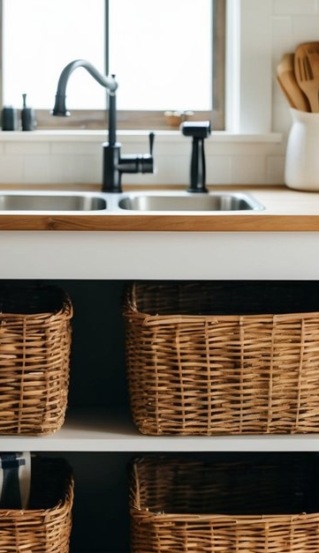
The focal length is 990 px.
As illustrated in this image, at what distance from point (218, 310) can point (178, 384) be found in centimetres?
43

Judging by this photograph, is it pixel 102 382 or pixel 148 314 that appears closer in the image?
pixel 148 314

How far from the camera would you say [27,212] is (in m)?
2.22

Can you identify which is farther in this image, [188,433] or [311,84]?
[311,84]

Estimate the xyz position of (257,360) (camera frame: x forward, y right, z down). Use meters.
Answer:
(2.27, 0.22, 0.19)

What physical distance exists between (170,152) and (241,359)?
879mm

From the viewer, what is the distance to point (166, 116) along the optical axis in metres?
3.01

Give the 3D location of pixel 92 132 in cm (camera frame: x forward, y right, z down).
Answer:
(292, -20, -43)

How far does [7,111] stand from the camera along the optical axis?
2935mm

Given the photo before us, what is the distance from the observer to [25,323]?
2205 millimetres

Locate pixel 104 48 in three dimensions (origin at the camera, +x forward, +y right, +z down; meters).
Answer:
(3.05, -0.17, -0.72)

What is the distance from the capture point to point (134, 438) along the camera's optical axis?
2342mm

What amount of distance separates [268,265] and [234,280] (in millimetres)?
130

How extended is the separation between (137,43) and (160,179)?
458mm

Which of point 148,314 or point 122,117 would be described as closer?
point 148,314

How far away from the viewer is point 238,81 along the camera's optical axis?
2.96 metres

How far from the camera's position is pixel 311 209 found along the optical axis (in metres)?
2.37

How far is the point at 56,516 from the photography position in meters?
2.29

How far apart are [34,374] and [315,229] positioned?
707 millimetres

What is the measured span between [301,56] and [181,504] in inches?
51.2

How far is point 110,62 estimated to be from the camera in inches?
120
